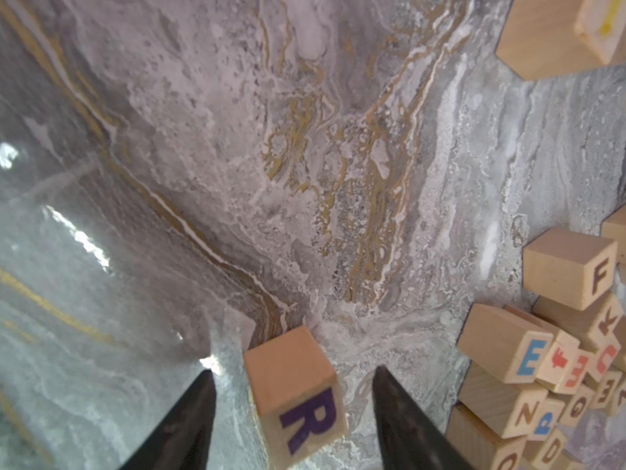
### How far is pixel <410, 233> from me, looking through this camera? Use inches. Reply in plain English.
Estimated at 5.2 inches.

### From the viewpoint of this shot, is pixel <565, 290> under 3 inches away? Reply YES or NO.
NO

### Camera distance of pixel <72, 405>? Use inches. Reply in plain English.
The camera is 3.4 inches from pixel <72, 405>.

### Pixel <29, 64> is how far from the camera? Use inches. Reply in plain English.
The depth is 2.5 inches.

### How far into the scene is pixel <296, 235>, counting from the camera? Use inches. Reply in plain English.
About 4.2 inches.

